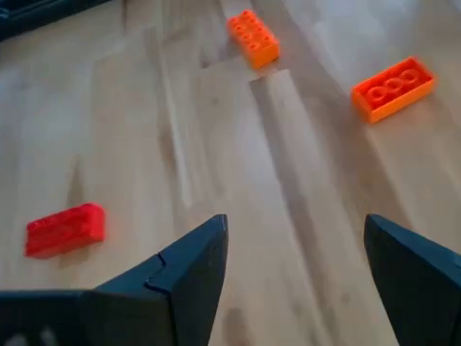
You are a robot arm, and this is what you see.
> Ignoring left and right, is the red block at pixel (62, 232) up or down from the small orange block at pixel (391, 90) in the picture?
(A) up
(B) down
(B)
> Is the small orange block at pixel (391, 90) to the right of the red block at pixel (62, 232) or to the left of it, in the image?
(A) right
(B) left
(A)
